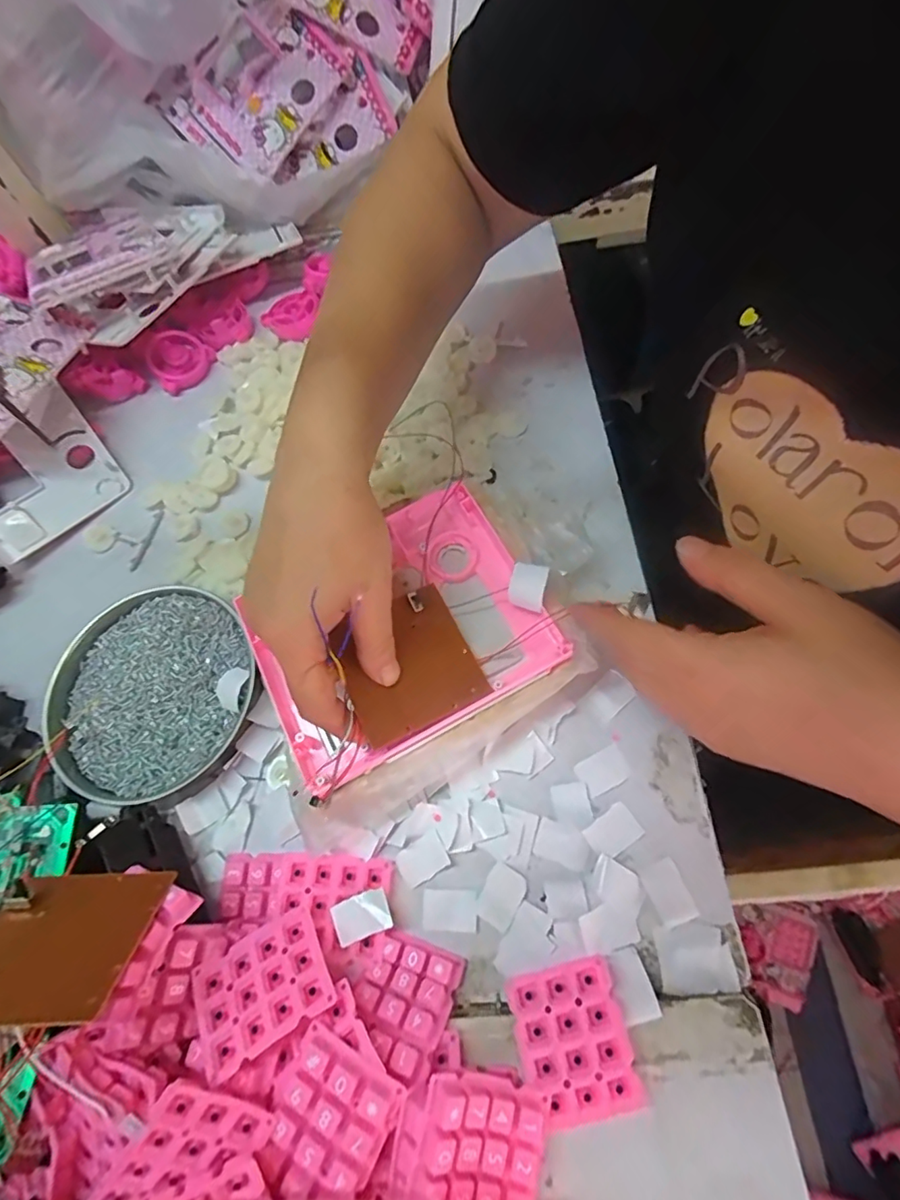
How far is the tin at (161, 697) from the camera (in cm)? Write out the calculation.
Edges: (159, 587), (159, 805)
Physical size: about 14.4 cm
Size in the image = 805 - 587 = 218 px
Focal length: about 530 px
Depth = focal length * physical size / size in the image = 530 * 14.4 / 218 = 35.0 cm
